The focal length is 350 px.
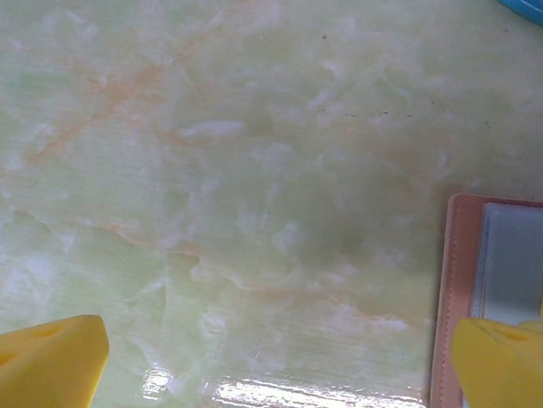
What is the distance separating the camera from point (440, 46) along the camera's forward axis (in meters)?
0.17

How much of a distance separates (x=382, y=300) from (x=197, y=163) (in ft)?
0.36

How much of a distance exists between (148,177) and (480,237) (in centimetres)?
15.9

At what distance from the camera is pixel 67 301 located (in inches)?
6.37

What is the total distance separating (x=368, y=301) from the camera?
0.537 ft

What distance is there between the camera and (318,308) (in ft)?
0.54

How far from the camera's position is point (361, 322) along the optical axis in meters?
0.16

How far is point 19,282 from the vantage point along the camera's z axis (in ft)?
0.53

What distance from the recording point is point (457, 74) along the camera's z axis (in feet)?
0.55

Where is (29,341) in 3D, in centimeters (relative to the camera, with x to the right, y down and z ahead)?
(-5.1, 2.9, 7.4)

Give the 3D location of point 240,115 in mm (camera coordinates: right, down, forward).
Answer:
(-15, -42, 166)

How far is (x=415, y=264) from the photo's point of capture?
0.17m

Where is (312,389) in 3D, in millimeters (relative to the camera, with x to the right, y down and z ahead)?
(19, 87, 162)

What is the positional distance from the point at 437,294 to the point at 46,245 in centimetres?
18.6

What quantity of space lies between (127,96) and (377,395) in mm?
184

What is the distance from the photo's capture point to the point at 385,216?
165mm

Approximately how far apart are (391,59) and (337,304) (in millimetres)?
121

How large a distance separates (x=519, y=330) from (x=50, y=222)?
18.2cm
